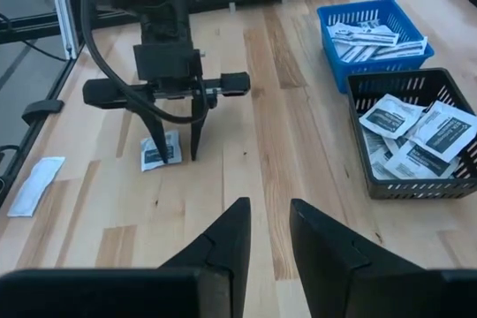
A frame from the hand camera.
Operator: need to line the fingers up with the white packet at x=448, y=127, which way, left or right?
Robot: Right.
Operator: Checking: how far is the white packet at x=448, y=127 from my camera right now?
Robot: 11.0 in.
